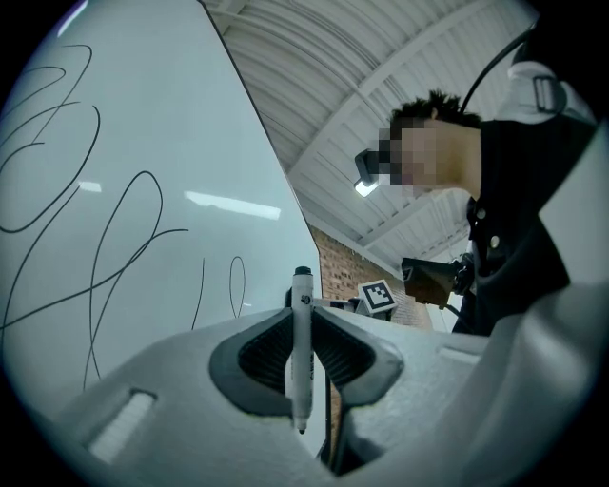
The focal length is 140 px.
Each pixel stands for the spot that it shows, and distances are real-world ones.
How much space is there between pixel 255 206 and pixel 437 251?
4.514 m

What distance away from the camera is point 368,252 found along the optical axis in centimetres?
259.3

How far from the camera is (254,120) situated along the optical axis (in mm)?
299

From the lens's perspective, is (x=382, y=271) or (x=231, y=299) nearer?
(x=231, y=299)

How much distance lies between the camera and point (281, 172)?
441 millimetres

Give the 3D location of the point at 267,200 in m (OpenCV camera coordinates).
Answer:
(-0.082, -0.094, 0.305)

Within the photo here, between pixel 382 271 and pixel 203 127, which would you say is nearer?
pixel 203 127

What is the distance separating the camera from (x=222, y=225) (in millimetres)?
159

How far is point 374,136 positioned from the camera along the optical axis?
1254 mm

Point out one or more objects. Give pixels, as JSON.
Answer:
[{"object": "white marker", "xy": [303, 347]}, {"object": "scribbles", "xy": [100, 238]}]

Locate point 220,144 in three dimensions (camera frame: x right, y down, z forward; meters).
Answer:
(-0.127, -0.148, 0.172)

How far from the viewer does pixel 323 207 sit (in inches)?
79.79

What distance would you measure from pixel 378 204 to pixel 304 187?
1.144 meters

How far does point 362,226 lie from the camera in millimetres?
2343

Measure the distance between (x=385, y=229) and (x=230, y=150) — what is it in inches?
102.26

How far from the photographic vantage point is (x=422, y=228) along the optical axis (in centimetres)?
240.2

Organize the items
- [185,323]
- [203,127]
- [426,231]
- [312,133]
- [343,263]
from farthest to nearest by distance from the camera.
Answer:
[426,231], [343,263], [312,133], [203,127], [185,323]

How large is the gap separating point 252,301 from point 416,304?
4.844 metres
